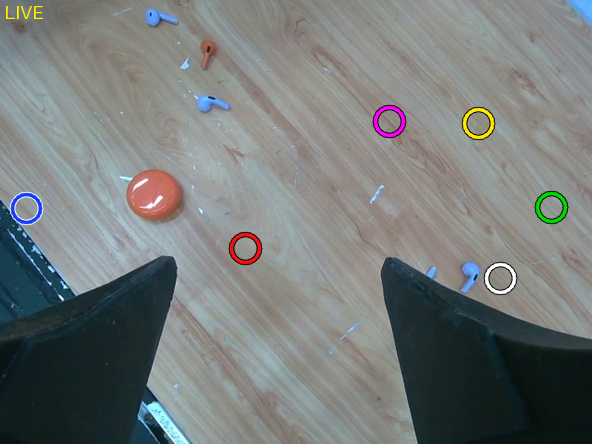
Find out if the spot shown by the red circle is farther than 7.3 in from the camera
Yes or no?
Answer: Yes.
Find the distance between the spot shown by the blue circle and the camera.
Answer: 13.3 in.
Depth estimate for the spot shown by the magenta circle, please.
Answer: 16.3 in.
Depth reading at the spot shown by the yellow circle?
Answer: 17.0 in.
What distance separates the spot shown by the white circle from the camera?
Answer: 15.5 in.
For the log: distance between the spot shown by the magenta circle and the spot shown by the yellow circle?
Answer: 4.5 in.
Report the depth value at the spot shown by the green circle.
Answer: 16.6 in.
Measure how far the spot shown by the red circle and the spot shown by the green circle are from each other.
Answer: 14.3 in.
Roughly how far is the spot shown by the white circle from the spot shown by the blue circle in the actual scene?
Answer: 19.3 in.
